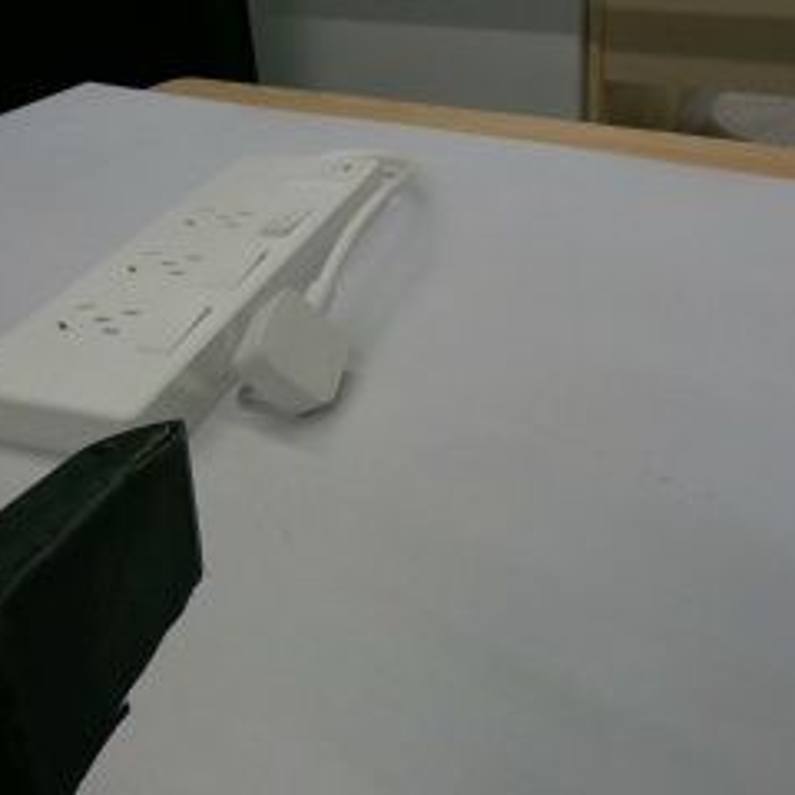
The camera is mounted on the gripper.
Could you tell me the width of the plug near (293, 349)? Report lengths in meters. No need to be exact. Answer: 0.04 m, roughly.
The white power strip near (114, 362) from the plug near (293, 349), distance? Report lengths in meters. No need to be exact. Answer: Looks like 0.07 m.
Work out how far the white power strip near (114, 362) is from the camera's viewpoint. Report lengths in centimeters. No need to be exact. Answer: 26 cm.
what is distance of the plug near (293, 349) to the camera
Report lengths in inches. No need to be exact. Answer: Roughly 10 in from the viewpoint.
